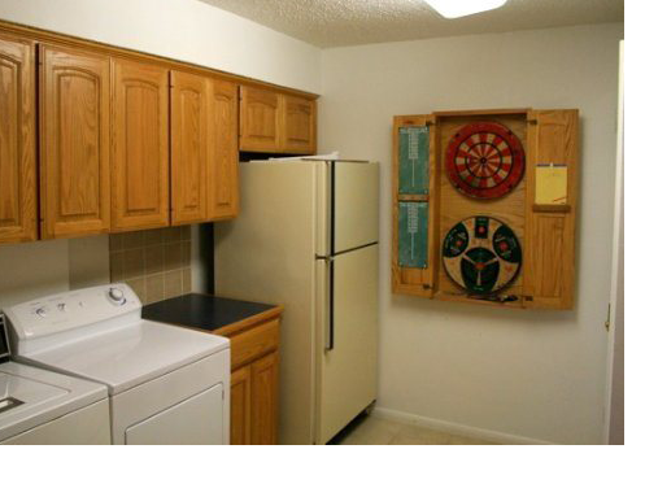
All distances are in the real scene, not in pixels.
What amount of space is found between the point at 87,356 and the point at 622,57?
2.07 metres

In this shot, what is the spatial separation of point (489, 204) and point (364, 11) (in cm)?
129

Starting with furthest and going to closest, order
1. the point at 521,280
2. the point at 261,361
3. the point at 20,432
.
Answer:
the point at 521,280
the point at 261,361
the point at 20,432

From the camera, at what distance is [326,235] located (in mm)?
2991

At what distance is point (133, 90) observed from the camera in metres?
2.30

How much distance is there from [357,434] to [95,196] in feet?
7.16

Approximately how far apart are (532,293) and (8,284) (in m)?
2.56

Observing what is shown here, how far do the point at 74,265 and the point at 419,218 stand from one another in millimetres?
1921

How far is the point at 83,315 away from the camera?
7.57ft

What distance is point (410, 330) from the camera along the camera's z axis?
3.70 meters

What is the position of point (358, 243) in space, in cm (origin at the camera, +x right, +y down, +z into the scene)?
(20, 1, 336)

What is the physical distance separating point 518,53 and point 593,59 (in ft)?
1.20

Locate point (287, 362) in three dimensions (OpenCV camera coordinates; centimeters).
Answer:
(-18, 62, 306)

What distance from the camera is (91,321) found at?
7.60 ft

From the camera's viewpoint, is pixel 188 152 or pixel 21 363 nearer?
pixel 21 363

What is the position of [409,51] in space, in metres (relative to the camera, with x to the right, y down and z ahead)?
(0.51, -1.13, 3.48)

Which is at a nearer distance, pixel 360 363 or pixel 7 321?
pixel 7 321

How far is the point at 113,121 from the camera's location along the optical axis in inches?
86.9

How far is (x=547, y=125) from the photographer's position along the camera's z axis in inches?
122

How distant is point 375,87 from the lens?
3583 millimetres

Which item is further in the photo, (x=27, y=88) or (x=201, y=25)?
(x=201, y=25)

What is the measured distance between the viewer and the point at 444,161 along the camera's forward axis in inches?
135

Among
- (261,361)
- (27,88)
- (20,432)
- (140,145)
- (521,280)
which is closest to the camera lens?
(20,432)
